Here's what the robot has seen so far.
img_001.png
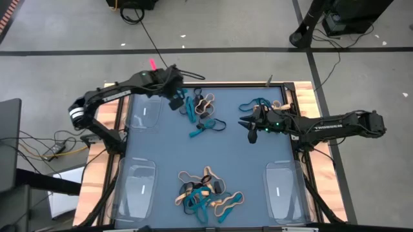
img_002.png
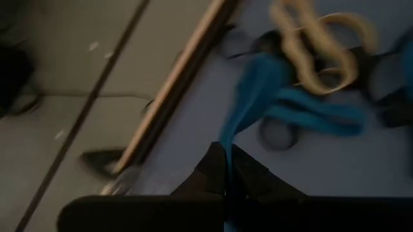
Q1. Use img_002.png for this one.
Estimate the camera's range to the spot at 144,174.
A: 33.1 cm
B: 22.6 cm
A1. A

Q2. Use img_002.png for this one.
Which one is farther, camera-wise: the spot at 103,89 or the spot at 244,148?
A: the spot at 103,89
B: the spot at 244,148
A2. A

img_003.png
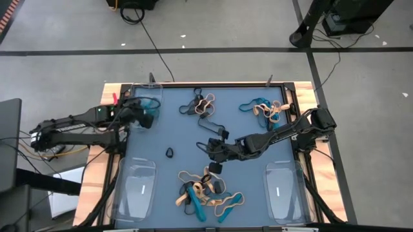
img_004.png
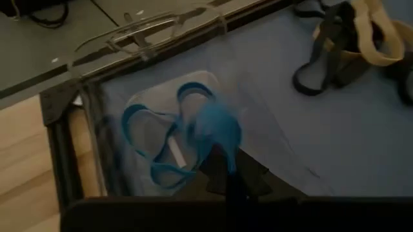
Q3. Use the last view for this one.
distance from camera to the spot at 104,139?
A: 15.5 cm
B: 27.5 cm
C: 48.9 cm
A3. B

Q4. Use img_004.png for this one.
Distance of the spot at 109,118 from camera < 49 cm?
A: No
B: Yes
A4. B

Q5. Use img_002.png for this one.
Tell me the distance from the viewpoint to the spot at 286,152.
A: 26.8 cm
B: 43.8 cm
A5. A

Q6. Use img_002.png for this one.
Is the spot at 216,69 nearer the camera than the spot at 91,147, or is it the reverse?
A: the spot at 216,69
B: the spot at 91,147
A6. A

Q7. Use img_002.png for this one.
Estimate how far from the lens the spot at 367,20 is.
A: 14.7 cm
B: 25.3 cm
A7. B

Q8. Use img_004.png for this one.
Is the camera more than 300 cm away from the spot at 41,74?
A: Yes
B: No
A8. B

